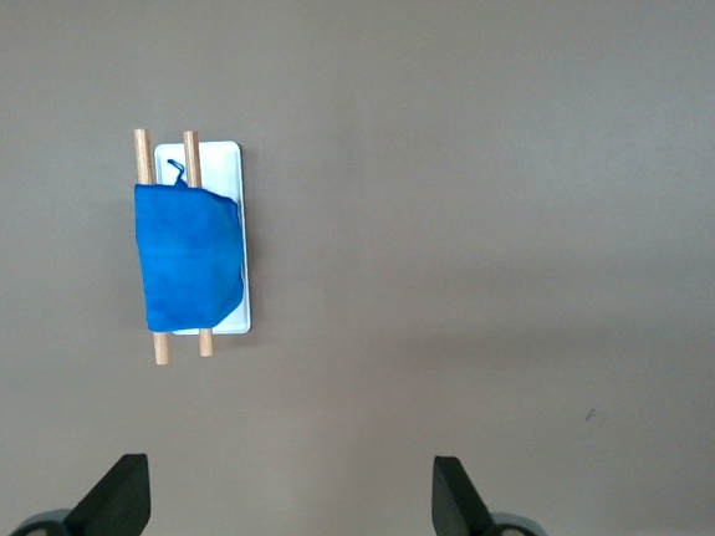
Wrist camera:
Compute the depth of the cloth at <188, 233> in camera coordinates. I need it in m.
0.49 m
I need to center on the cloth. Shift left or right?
left
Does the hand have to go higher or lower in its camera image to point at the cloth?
up
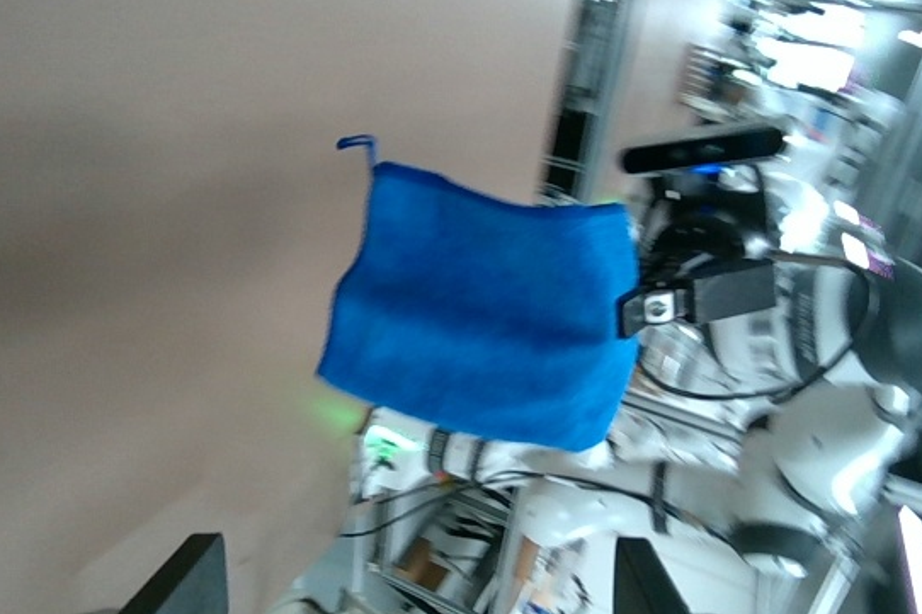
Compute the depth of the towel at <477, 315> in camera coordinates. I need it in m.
0.42 m
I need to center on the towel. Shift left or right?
right
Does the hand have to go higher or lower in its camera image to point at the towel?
up
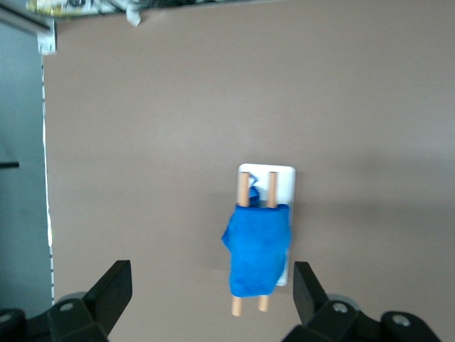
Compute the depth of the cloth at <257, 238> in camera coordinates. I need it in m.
0.43 m
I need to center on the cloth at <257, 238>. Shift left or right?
right
